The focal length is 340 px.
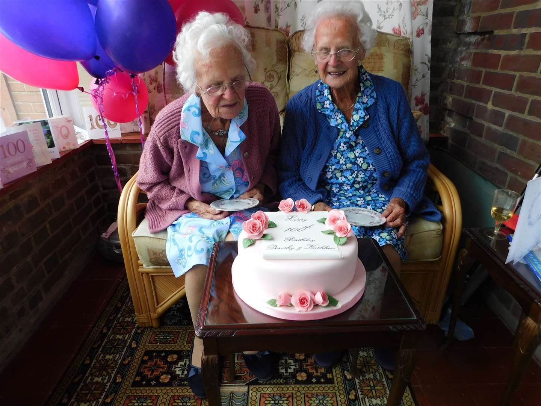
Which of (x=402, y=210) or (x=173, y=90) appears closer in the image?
(x=402, y=210)

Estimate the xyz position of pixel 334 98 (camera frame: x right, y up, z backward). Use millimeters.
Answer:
(295, 482, -1564)

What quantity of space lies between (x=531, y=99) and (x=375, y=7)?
1.01 meters

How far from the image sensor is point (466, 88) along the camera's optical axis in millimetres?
1984

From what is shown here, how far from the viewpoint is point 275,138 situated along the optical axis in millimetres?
1653

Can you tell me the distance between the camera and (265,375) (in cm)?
138

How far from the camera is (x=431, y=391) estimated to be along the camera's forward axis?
133 cm

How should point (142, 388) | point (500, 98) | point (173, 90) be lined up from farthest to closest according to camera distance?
1. point (173, 90)
2. point (500, 98)
3. point (142, 388)

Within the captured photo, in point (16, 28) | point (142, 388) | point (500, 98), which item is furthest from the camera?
point (500, 98)

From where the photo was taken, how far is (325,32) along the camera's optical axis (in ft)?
4.52

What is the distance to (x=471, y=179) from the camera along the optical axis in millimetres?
1908

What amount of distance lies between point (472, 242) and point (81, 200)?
2112mm

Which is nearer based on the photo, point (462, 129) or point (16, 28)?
point (16, 28)

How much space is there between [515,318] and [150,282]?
172 centimetres

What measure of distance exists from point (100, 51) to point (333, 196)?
1261 mm

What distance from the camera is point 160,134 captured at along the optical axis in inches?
55.4

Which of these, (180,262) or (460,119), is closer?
(180,262)

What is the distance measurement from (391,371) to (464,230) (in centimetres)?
66

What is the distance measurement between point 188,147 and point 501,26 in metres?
1.62

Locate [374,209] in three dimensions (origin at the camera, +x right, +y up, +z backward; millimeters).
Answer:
(467, -28, -1526)

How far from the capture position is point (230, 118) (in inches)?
56.7

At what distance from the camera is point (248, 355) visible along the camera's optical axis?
1.43m

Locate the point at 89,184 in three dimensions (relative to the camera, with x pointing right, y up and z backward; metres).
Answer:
(-1.18, 0.12, -2.21)
